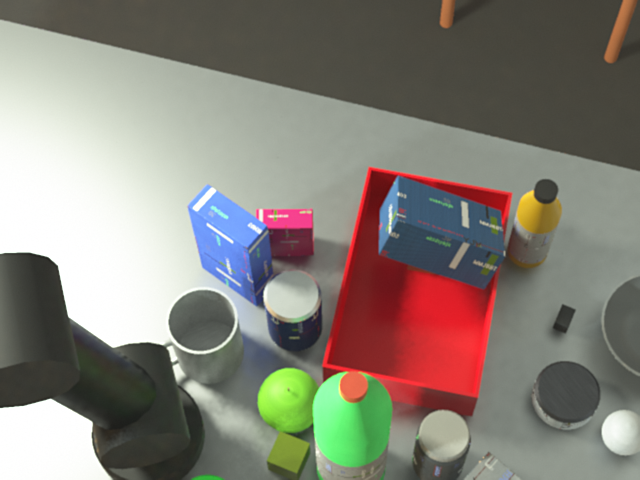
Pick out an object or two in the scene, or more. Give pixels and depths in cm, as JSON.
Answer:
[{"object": "jar", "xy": [441, 446], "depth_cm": 142.4}, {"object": "bottle", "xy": [352, 427], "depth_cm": 129.1}]

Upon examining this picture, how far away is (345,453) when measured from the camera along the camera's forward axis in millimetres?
1332

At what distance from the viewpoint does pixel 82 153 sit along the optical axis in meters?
1.754

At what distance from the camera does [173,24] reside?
2759mm

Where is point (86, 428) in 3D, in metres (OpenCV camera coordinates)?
(-0.306, 0.247, 1.565)

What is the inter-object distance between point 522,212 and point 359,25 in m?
1.291

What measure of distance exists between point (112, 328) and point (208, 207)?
250 millimetres

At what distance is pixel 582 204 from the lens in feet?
5.586

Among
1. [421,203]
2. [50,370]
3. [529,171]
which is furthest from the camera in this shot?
[529,171]

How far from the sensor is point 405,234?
4.961 ft

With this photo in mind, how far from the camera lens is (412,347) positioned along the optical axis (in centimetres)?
160.5

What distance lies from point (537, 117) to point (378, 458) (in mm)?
1408

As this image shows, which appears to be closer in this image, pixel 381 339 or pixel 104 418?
pixel 104 418

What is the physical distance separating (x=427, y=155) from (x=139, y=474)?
2.024 ft

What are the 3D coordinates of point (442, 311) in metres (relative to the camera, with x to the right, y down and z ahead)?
(0.167, 0.097, 1.628)

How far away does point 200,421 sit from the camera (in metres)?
1.532

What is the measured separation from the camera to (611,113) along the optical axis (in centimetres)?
263.1

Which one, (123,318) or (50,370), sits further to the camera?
(123,318)
